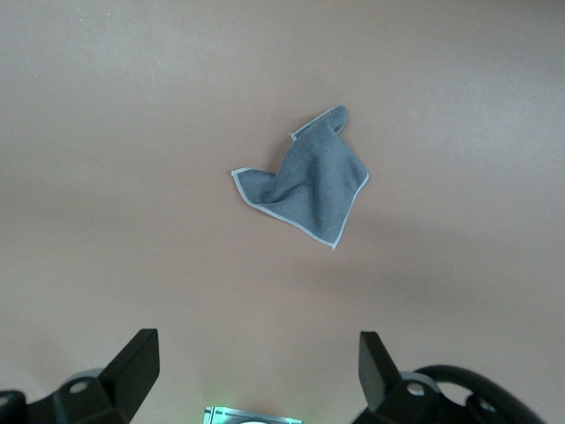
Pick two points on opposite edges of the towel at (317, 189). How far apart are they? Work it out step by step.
Real span ≈ 16.2 cm
Edge pixels: (290, 147), (343, 229)
Span in pixels = √((343 - 290)² + (229 - 147)²) = 98 px
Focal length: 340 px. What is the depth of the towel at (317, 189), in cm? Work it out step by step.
Depth = focal length × real span / span in pixels = 340 × 16.2 / 98 = 56.2 cm
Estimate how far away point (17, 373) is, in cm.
63.2
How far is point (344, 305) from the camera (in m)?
0.606
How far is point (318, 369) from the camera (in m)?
0.642
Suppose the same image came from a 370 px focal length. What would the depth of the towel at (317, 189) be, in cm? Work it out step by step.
Depth = focal length × real span / span in pixels = 370 × 16.2 / 98 = 61.2 cm
